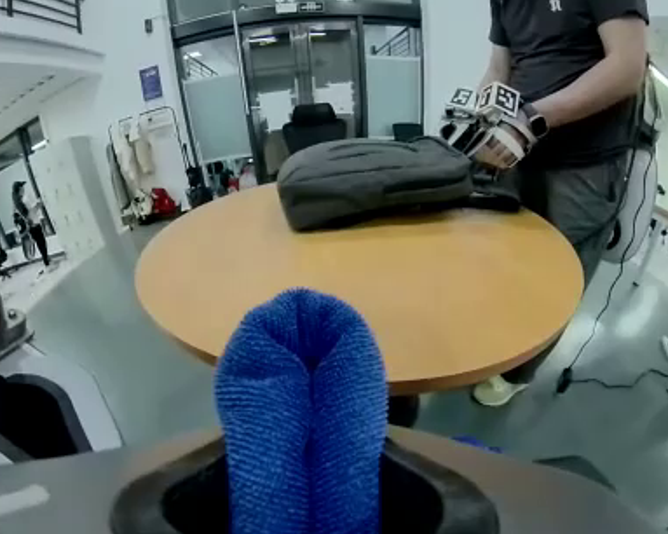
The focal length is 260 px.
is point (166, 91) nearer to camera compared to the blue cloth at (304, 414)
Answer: No.
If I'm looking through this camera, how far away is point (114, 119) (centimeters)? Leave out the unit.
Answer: 272.6
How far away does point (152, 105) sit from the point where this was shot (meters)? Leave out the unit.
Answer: 2.850
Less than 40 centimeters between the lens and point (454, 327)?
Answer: Yes.
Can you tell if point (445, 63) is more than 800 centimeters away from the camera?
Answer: No.
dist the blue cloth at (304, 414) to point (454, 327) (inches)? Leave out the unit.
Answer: 9.7
